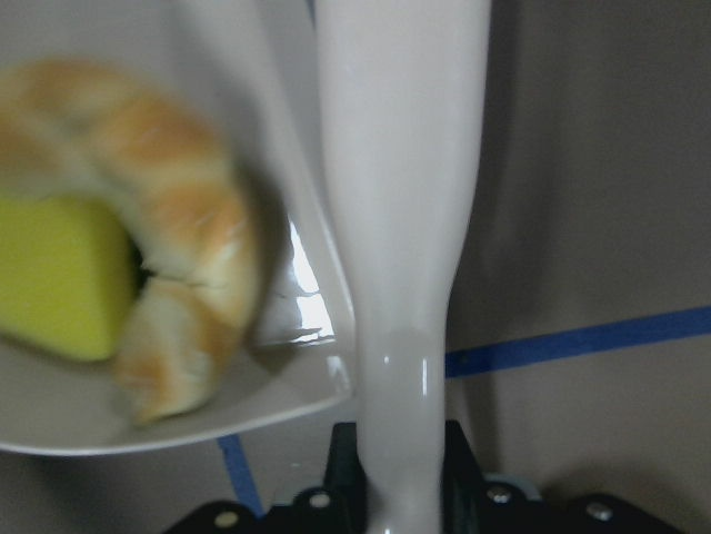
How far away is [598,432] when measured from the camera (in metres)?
0.185

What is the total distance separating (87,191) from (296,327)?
82 millimetres

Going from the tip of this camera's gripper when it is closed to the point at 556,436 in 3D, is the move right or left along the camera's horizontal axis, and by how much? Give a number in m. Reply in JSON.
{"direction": "right", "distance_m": 0.060}

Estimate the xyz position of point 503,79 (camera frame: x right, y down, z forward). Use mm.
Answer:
(44, -57, 159)

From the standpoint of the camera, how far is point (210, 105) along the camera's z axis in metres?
0.170

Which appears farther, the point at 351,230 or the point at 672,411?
the point at 672,411

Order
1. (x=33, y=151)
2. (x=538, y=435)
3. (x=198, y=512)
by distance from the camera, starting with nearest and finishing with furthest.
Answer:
(x=198, y=512) → (x=33, y=151) → (x=538, y=435)

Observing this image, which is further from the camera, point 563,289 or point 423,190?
point 563,289

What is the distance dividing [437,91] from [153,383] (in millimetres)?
115

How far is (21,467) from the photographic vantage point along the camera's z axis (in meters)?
0.223

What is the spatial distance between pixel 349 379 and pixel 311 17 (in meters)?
0.119

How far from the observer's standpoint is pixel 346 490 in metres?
0.119

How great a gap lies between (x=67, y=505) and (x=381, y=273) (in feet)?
0.650

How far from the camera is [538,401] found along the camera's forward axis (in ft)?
0.605

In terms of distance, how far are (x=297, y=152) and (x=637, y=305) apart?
12.4 centimetres

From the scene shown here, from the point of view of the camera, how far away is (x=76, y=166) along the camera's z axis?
142mm

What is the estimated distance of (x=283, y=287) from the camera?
186mm

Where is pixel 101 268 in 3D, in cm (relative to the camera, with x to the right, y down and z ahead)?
(-8.0, 0.2, 15.8)

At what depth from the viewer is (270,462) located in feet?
0.675

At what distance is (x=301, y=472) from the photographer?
0.205 metres

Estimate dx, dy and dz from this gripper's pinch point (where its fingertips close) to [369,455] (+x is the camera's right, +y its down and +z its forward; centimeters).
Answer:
(-0.9, -1.2, -3.1)

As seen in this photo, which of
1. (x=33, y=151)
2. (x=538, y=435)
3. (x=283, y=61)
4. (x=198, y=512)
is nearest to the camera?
(x=198, y=512)

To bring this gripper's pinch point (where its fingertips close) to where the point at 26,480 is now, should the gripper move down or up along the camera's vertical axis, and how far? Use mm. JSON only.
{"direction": "down", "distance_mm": 35}

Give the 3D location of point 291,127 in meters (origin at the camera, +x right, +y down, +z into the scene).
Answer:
(-0.023, -0.044, 0.166)

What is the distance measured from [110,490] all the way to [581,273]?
210 mm

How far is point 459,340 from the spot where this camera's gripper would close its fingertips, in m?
0.046
